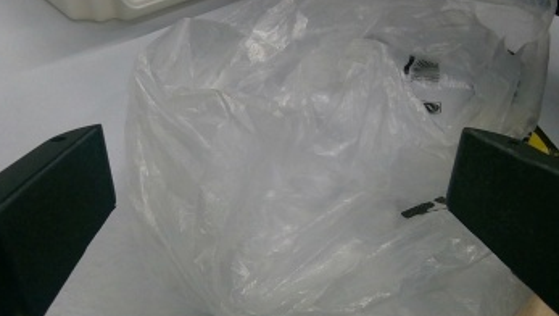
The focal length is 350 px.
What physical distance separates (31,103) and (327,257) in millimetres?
202

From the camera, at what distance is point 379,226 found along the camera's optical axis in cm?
19.2

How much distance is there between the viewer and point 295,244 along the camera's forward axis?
175 mm

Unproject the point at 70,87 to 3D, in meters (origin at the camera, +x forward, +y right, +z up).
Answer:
(0.224, -0.141, 0.047)

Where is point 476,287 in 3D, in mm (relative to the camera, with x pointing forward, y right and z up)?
(173, 93, -61)

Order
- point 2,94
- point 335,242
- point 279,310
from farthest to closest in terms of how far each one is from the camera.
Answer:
point 2,94 → point 335,242 → point 279,310

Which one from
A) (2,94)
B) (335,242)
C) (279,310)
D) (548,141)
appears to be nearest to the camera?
(279,310)

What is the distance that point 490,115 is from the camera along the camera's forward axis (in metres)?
0.246

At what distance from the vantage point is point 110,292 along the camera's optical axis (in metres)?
0.150

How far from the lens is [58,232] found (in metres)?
0.067

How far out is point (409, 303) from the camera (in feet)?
0.549

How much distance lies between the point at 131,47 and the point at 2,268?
243mm

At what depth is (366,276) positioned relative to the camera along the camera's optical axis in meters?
0.171

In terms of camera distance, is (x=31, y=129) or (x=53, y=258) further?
(x=31, y=129)

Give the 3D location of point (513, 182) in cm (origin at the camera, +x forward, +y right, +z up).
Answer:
(7.9, 5.0, -0.5)

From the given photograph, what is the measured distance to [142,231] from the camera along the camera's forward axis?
0.169 metres

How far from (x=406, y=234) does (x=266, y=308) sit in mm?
87

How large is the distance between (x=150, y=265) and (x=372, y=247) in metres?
0.110

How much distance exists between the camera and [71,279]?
0.150 meters

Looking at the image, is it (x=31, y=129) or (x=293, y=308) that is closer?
(x=293, y=308)

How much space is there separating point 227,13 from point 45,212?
29.0 cm

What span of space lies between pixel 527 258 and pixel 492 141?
2.6 cm
